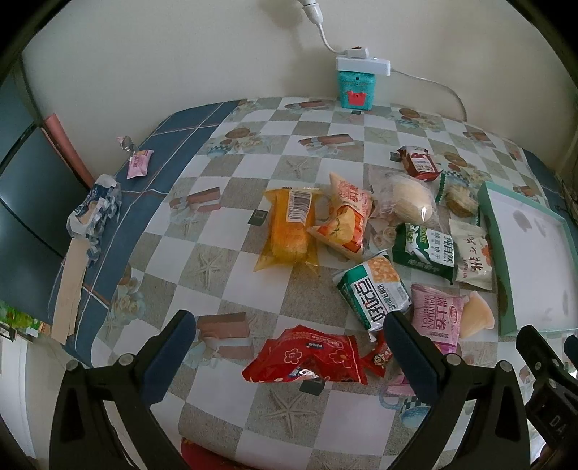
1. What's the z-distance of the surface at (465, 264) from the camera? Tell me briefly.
The camera is separated from the surface at (465, 264) by 7.5 inches.
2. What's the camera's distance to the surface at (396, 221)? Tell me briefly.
Seen from the camera, the surface at (396, 221) lies at a depth of 9.9 inches.
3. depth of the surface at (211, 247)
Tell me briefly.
The estimated depth of the surface at (211, 247) from the camera is 10.6 inches.
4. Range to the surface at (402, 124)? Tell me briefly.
Looking through the camera, the surface at (402, 124) is about 14.4 inches away.
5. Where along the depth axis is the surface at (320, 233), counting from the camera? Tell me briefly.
The distance between the lens and the surface at (320, 233) is 8.6 inches.
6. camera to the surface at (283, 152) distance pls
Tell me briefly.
The surface at (283, 152) lies at roughly 13.7 inches from the camera.
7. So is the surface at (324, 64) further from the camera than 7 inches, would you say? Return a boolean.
true
